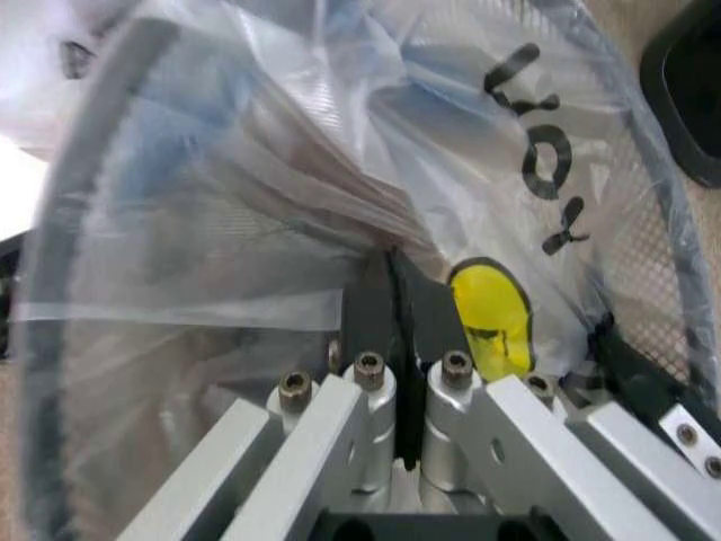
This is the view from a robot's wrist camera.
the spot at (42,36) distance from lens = 21.8 cm.
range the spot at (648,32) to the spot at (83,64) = 81.1 cm.
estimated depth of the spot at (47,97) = 23.5 cm.
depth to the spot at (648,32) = 62.6 cm.
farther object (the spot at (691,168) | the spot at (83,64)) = The spot at (691,168).
